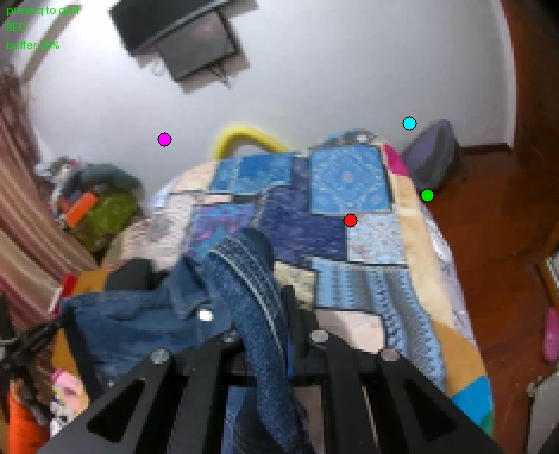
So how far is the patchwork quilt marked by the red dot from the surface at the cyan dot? roughly 1172 millimetres
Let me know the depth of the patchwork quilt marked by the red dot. roughly 506 millimetres
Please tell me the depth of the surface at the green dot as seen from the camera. roughly 1108 millimetres
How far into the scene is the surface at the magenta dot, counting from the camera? roughly 1299 millimetres
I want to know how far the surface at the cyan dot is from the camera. roughly 1190 millimetres
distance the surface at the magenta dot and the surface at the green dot roughly 1673 millimetres
